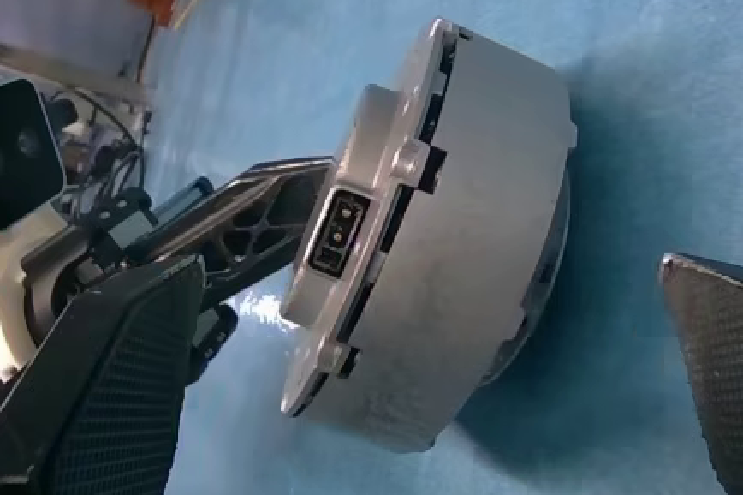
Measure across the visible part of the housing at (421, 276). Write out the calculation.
True size ≈ 8.0 cm
Opposite edges: (360, 436), (509, 49)
Size in the image = √((509 - 360)² + (436 - 49)²) = 415 px
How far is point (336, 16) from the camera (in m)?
0.342
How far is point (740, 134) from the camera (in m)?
0.117
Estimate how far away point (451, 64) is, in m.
0.125
